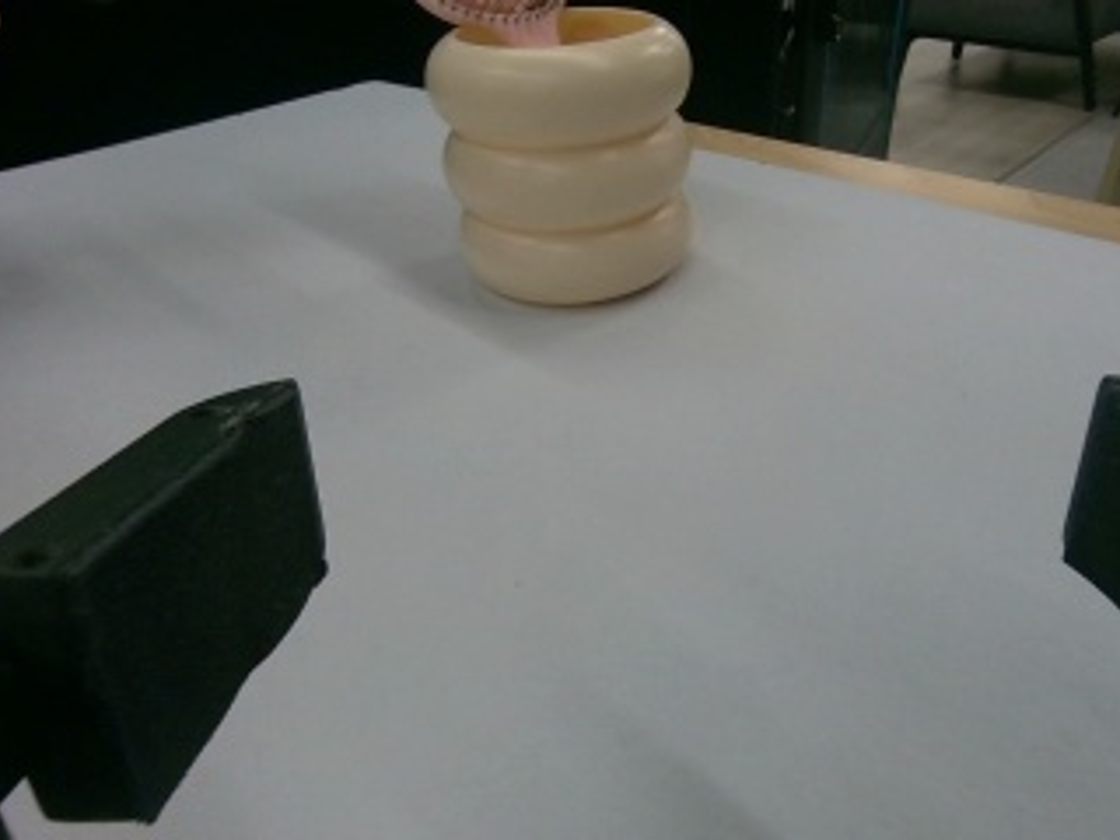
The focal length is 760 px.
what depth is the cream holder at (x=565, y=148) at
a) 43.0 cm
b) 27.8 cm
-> b) 27.8 cm
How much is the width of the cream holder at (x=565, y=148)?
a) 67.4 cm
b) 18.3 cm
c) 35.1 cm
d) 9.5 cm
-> d) 9.5 cm
